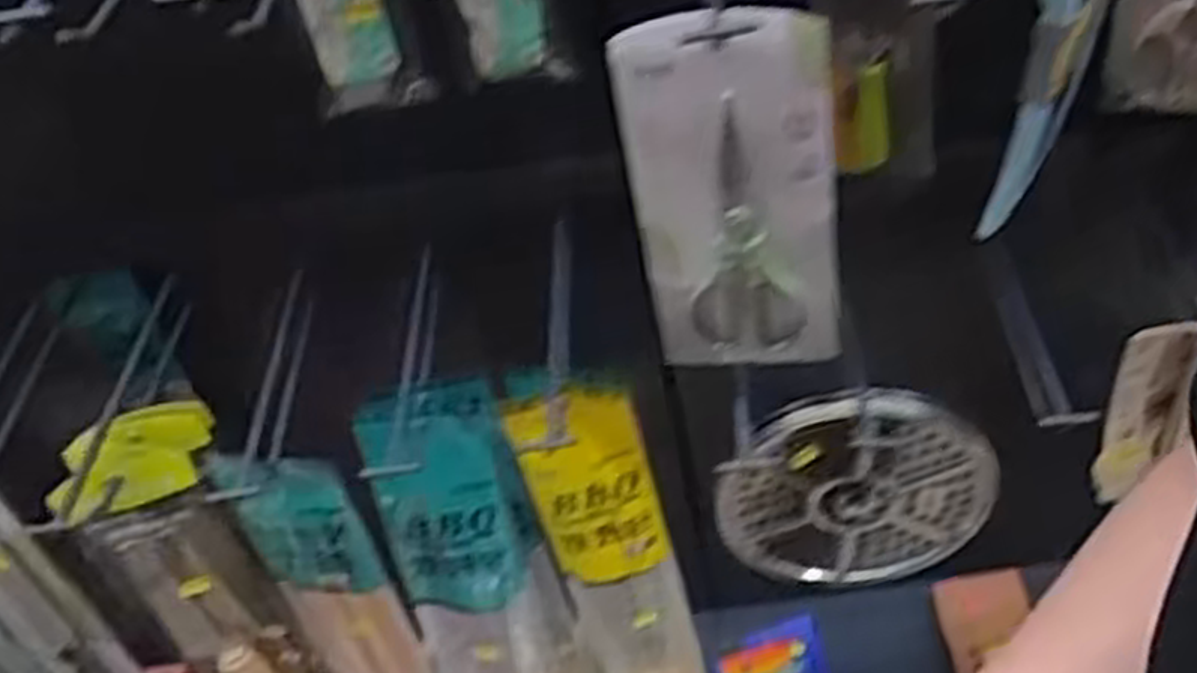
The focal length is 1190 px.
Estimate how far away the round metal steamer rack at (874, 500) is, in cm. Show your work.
Endpoints: (712, 487), (1000, 487)
True size ≈ 23.2 cm
Size in the image = 1000 - 712 = 288 px
Depth = focal length · true size / size in the image = 1190 · 23.2 / 288 = 95.9 cm
